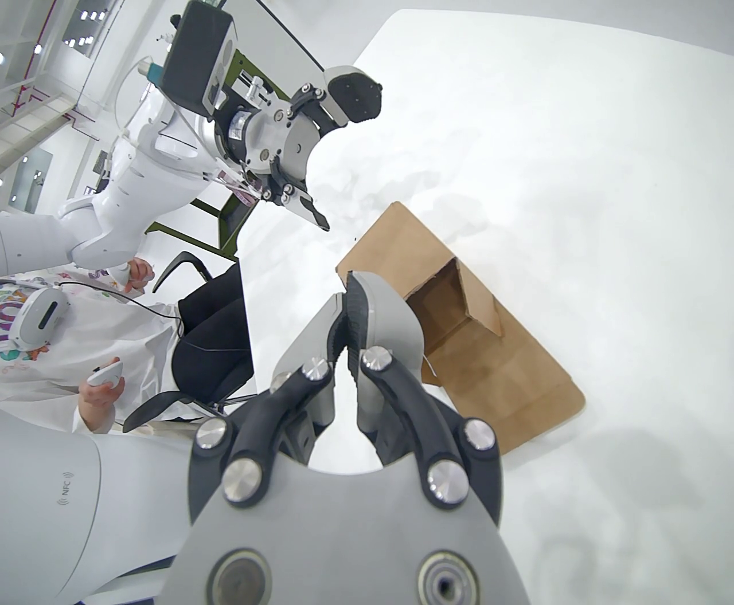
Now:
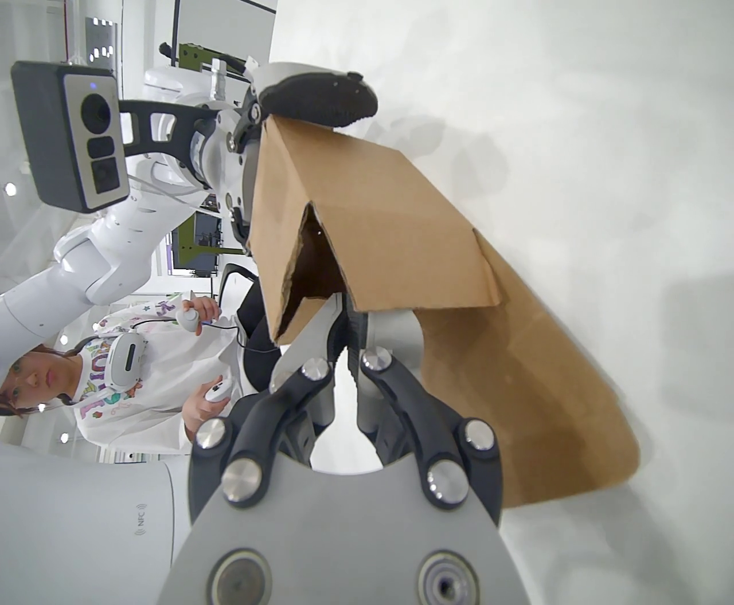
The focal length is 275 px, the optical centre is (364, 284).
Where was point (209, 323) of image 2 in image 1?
[142, 304]
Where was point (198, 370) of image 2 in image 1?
[116, 351]
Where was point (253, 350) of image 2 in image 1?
[192, 346]
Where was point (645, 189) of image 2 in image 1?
[561, 305]
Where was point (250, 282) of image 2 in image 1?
[201, 277]
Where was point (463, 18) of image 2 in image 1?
[498, 195]
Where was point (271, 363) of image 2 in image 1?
[207, 363]
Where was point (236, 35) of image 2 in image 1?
[266, 55]
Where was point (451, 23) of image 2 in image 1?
[491, 193]
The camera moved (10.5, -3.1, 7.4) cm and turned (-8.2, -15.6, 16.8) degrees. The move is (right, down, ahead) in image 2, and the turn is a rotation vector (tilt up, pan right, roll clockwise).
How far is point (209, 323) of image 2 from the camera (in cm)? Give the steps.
Match in image 1: (142, 304)
Lens distortion: too large to triangulate
Estimated depth: about 82.2 cm
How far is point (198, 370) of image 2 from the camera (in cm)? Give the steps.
Match in image 1: (116, 351)
Lens distortion: too large to triangulate
Estimated depth: about 76.1 cm
